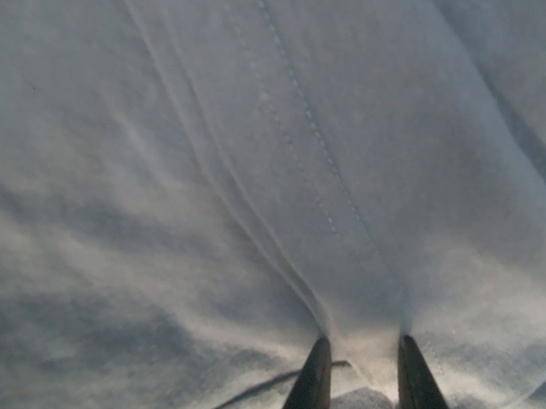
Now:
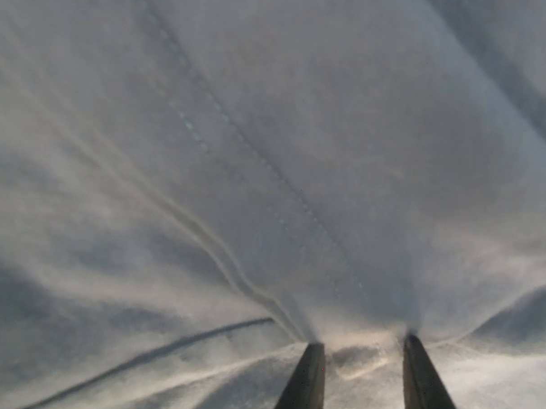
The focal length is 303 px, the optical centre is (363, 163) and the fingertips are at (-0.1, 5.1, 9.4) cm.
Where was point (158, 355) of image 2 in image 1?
[262, 389]
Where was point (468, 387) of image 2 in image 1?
out of view
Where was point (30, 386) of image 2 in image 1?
out of view
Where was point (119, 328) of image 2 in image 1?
[237, 366]
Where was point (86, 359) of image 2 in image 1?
[214, 391]
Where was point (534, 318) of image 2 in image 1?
out of view
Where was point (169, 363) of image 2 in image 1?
[270, 396]
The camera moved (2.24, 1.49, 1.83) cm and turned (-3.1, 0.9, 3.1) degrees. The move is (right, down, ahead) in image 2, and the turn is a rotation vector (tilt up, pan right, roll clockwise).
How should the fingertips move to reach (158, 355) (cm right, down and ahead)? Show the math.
In image 1: (262, 389)
Lens distortion: small
With the camera's turn undone = (262, 389) rotated by (3.1, -0.9, -3.1) degrees = (272, 370)
Disparity in x = 272 - 158 = 114 px
Pixels from centre = 272 - 363 = -91 px
Depth = (focal length * move right - pixels from centre * move ahead) / disparity = (303 * 2.24 - (-91) * 1.83) / 114 = (678.72 - (-166.53)) / 114 = 845.25 / 114 = 7.4 cm
Right of the camera: about -5.0 cm
Down from the camera: about 4.4 cm
Offset = (right, down, depth) - fingertips = (-5.0, 4.4, 7.4) - (-0.1, 5.1, 9.4) = (-4.9, -0.7, -2.0) cm
Would closing now pinch that exact spot? maybe
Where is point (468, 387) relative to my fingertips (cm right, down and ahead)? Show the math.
In image 1: out of view, so can't triangulate
Depth by eye: about 11.1 cm
Right of the camera: about 3.9 cm
Down from the camera: about 7.7 cm
Offset = (right, down, depth) - fingertips = (3.9, 7.7, 11.1) - (-0.1, 5.1, 9.4) = (4.0, 2.6, 1.7) cm
Would closing now pinch that exact spot? no
